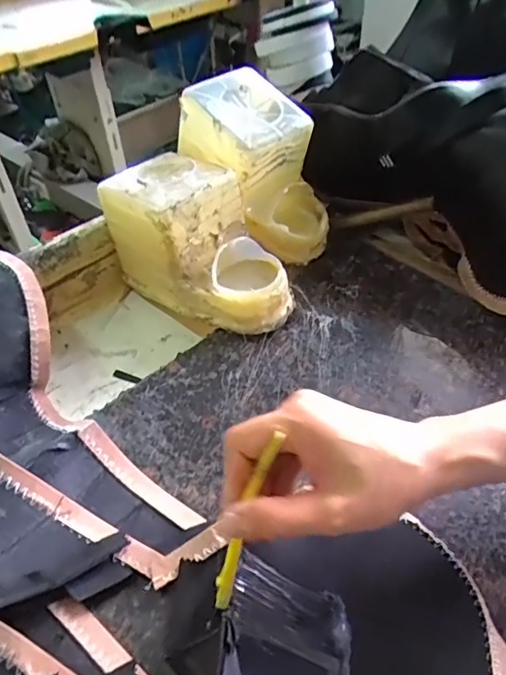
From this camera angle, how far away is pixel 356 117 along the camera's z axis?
1.659 feet

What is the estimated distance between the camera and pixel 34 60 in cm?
135.0

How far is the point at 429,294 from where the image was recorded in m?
0.50

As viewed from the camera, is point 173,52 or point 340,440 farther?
point 173,52

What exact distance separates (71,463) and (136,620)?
11.9cm

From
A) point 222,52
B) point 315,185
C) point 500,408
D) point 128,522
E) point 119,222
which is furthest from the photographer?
point 222,52

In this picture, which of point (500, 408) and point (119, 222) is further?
point (119, 222)

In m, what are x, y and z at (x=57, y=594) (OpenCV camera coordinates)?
(-0.124, 0.164, 0.322)

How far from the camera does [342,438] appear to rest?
27.3cm

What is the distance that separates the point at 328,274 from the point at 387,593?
0.32 m

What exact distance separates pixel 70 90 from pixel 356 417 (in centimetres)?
163.5

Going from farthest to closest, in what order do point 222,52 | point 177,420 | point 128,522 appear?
point 222,52 > point 177,420 > point 128,522

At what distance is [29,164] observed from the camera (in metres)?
1.69

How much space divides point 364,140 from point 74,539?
452 mm

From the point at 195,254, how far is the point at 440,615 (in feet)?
1.16

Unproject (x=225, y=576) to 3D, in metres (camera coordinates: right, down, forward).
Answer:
(-0.017, 0.147, 0.311)

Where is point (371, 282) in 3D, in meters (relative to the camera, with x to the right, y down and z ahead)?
(0.125, -0.057, 0.531)

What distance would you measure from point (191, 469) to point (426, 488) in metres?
0.19

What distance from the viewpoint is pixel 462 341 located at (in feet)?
1.52

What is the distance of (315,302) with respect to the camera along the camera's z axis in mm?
526

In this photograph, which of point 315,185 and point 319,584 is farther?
point 315,185

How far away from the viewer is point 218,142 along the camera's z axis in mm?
516

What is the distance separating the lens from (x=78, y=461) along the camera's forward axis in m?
0.38
